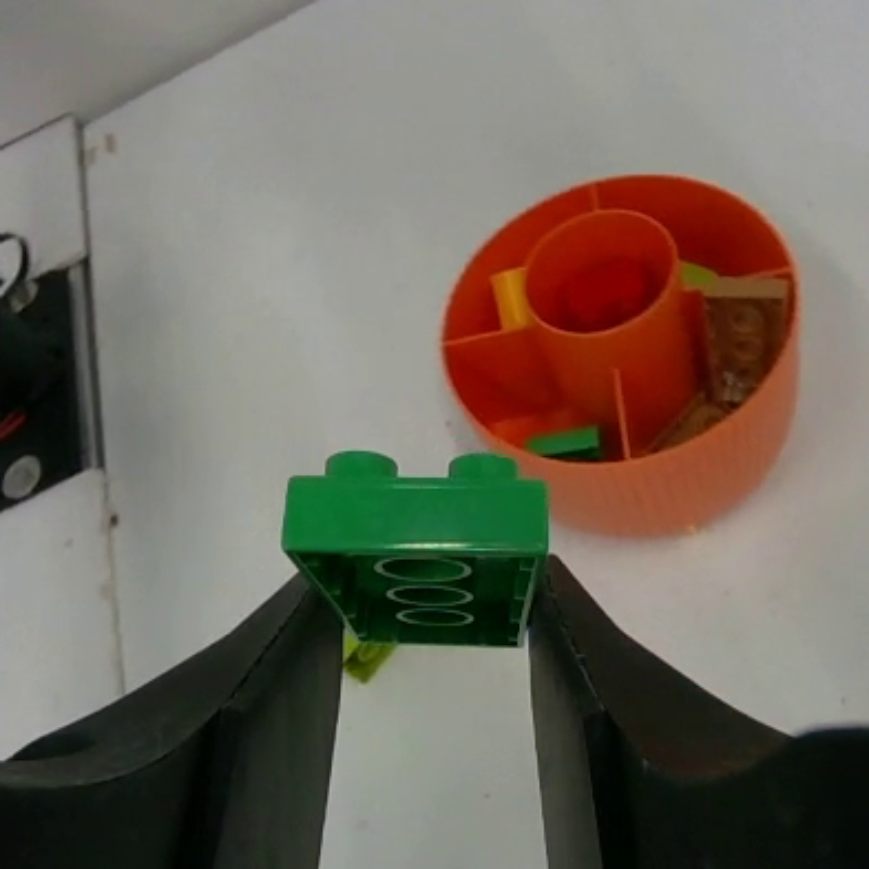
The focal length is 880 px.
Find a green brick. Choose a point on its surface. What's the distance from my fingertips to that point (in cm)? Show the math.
Where the fingertips would meet: pixel (438, 577), depth ≈ 14.9 cm
Green brick: pixel (443, 595), depth ≈ 13.8 cm
Forward = object depth − fingertip depth = 13.8 − 14.9 = -1.1 cm
Right of the fingertips ≈ 0.1 cm
Down from the fingertips ≈ 0.2 cm
Distance = √(forward² + right² + down²) = √((-1.1)² + 0.1² + 0.2²) = 1.1 cm
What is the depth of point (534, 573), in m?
0.116
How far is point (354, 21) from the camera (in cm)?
69.4
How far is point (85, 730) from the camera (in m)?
0.079
